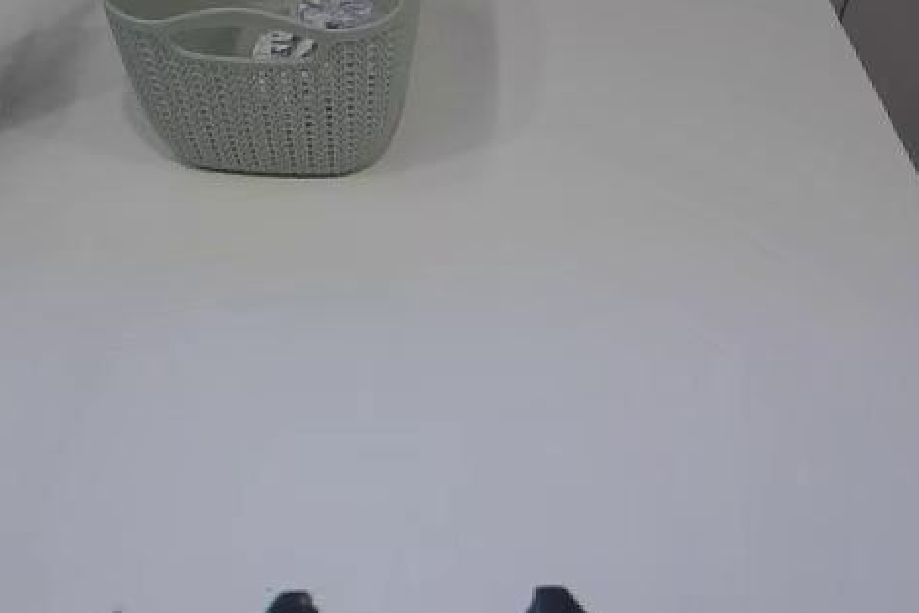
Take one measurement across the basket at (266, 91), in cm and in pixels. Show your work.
True span ≈ 14.0 cm
Edges: (130, 79), (409, 79)
Span in the image = 409 - 130 = 279 px
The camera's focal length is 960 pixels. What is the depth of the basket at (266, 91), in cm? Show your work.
Distance = focal length × true span / span in the image = 960 × 14.0 / 279 = 48.2 cm
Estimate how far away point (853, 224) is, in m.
0.505
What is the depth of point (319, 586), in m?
0.370
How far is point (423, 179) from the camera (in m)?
0.526
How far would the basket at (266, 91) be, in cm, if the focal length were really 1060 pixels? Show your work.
Distance = focal length × true span / span in the image = 1060 × 14.0 / 279 = 53.2 cm
